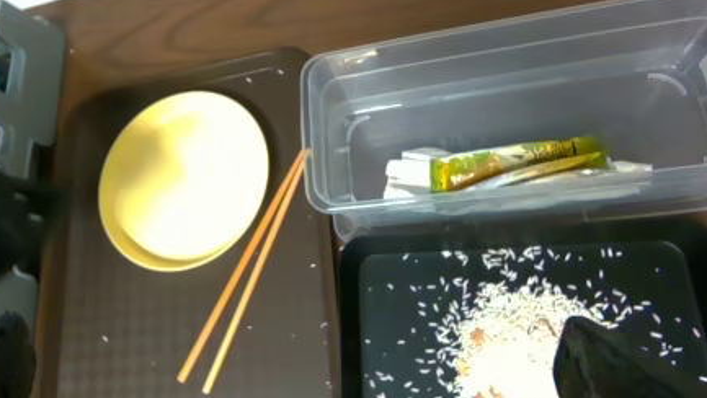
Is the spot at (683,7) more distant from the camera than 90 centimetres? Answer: No.
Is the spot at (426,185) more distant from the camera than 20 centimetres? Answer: Yes.
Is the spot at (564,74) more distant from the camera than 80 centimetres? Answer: No.
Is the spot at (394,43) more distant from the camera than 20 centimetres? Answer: Yes.
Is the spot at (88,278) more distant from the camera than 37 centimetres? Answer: Yes.
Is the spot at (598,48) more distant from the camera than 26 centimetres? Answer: Yes.
